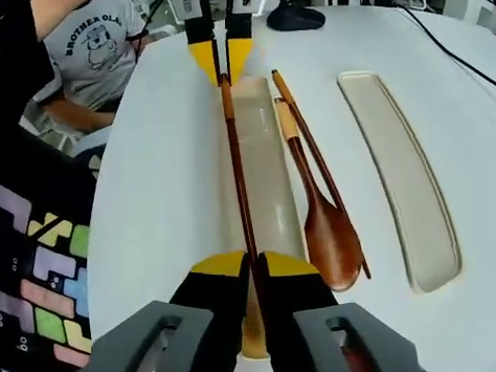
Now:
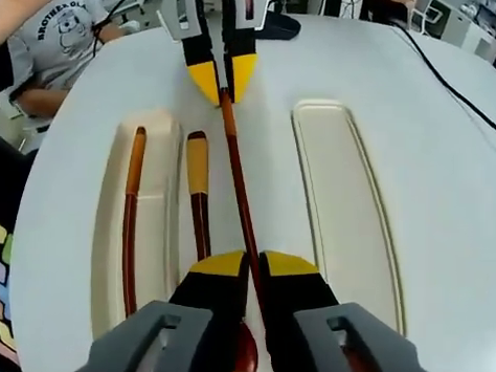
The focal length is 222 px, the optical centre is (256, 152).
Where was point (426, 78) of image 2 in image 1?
[431, 48]
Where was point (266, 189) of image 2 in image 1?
[334, 133]
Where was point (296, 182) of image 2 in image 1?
[354, 127]
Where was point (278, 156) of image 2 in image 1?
[337, 112]
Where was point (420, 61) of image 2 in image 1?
[424, 35]
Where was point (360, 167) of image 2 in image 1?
[394, 114]
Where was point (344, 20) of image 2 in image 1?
[355, 7]
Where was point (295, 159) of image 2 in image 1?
[349, 113]
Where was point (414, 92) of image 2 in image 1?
[423, 60]
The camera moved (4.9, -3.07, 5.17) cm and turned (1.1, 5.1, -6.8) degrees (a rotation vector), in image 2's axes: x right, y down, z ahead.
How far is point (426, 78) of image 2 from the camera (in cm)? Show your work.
In image 1: (431, 48)
Lens distortion: too large to triangulate
Depth by eye ≈ 24.7 cm
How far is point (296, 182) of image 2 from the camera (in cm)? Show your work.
In image 1: (354, 127)
Lens distortion: too large to triangulate
Depth by eye ≈ 15.1 cm
